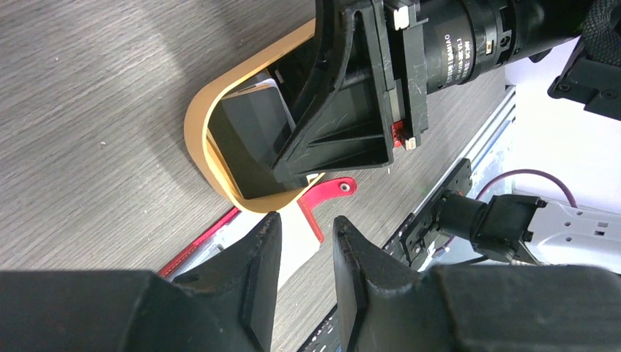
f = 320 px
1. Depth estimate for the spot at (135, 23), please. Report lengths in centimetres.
18.6 centimetres
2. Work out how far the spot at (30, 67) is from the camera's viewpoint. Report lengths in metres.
0.161 metres
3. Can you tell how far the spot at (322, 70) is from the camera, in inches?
7.8 inches
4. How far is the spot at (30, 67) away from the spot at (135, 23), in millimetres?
59 millimetres
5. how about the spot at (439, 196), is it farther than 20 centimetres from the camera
yep
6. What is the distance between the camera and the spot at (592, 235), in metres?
0.343 metres
